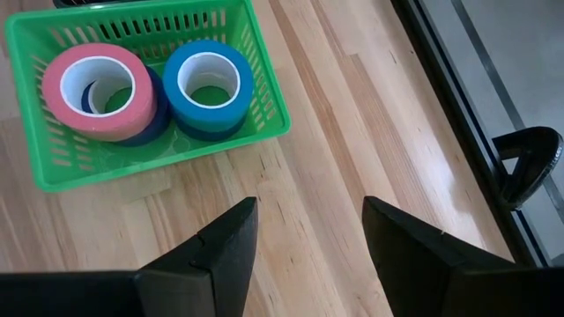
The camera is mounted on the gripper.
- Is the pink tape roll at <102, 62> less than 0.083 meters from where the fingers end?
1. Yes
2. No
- 2. No
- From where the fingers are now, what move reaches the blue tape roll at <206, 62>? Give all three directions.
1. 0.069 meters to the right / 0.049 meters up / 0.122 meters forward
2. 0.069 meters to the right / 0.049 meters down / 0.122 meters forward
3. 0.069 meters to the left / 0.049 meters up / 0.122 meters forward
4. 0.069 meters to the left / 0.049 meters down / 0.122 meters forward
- 3. 0.069 meters to the left / 0.049 meters up / 0.122 meters forward
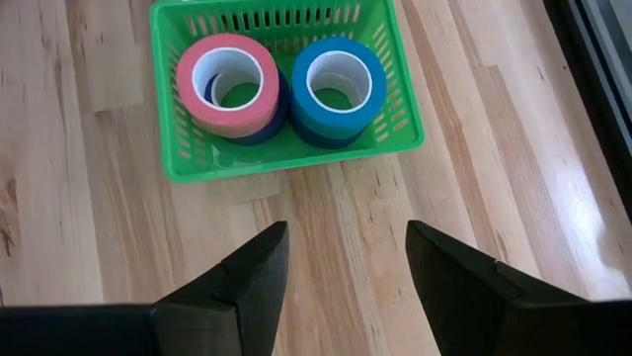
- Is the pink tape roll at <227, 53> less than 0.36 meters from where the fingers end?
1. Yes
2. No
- 1. Yes
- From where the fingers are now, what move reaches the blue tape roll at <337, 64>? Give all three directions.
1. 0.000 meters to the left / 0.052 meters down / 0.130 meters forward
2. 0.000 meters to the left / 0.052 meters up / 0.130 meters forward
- 2. 0.000 meters to the left / 0.052 meters up / 0.130 meters forward
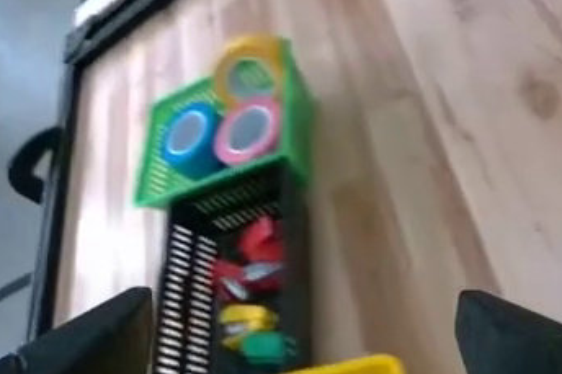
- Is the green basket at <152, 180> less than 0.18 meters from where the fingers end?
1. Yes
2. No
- 2. No
